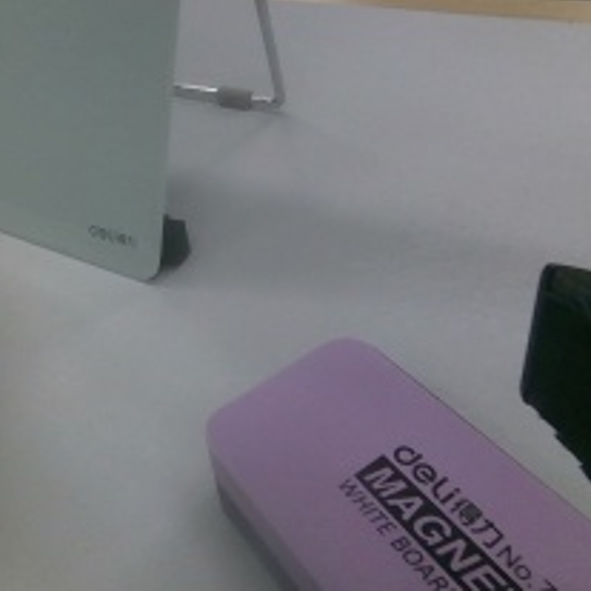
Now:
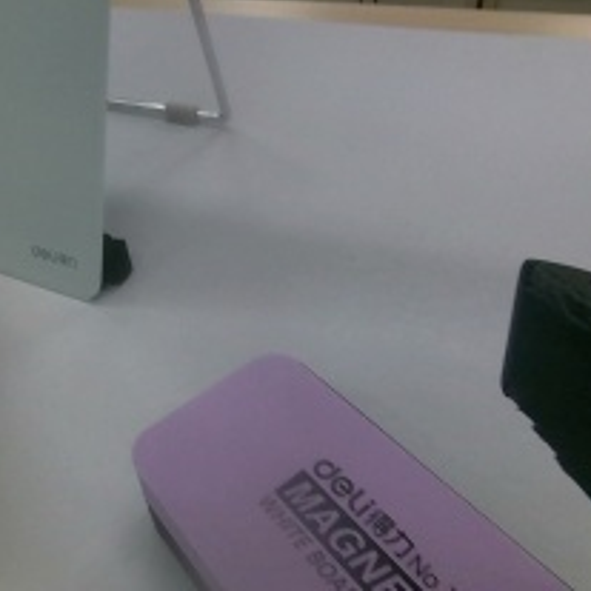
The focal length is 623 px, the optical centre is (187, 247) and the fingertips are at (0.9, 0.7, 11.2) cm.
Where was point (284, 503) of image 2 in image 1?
[364, 488]
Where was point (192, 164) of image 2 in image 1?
[248, 147]
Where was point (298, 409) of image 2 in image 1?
[374, 394]
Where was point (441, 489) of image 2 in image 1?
[528, 480]
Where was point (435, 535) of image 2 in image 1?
[525, 526]
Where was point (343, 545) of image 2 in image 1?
[429, 532]
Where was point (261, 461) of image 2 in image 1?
[337, 444]
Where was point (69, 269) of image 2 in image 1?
[128, 250]
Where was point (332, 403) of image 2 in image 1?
[410, 390]
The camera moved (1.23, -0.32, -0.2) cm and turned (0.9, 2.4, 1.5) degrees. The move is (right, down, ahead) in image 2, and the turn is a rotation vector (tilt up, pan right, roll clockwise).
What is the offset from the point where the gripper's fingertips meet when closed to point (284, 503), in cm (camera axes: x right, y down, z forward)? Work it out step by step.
Match in image 1: (364, 488)
Lens distortion: small
With the camera's turn undone = (364, 488) rotated by (-0.9, -2.4, -1.5) degrees = (343, 492)
Disparity in x = 343 - 284 = 59 px
Pixels from centre = 343 - 187 = 156 px
Depth = (focal length × move right - pixels from centre × move ahead) / disparity = (623 × 1.23 - 156 × (-0.2)) / 59 = (766.29 - (-31.2)) / 59 = 797.49 / 59 = 13.5 cm
Right of the camera = (x - centre x) × depth / focal length = (284 - 187) × 13.5 / 623 = 2.1 cm
Down from the camera = (y - centre y) × depth / focal length = (503 - 247) × 13.5 / 623 = 5.5 cm
Offset = (right, down, depth) - fingertips = (2.1, 5.5, 13.5) - (0.9, 0.7, 11.2) = (1.2, 4.8, 2.3) cm
Would the fingertips close on that exact spot? no
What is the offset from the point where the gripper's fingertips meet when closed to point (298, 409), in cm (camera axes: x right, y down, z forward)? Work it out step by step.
Match in image 1: (374, 394)
Lens distortion: small
With the camera's turn undone = (374, 394) rotated by (-0.9, -2.4, -1.5) degrees = (350, 398)
Disparity in x = 350 - 298 = 52 px
Pixels from centre = 350 - 187 = 163 px
Depth = (focal length × move right - pixels from centre × move ahead) / disparity = (623 × 1.23 - 163 × (-0.2)) / 52 = (766.29 - (-32.6)) / 52 = 798.89 / 52 = 15.4 cm
Right of the camera = (x - centre x) × depth / focal length = (298 - 187) × 15.4 / 623 = 2.7 cm
Down from the camera = (y - centre y) × depth / focal length = (409 - 247) × 15.4 / 623 = 4.0 cm
Offset = (right, down, depth) - fingertips = (2.7, 4.0, 15.4) - (0.9, 0.7, 11.2) = (1.8, 3.3, 4.2) cm
Would the fingertips close on that exact spot? no
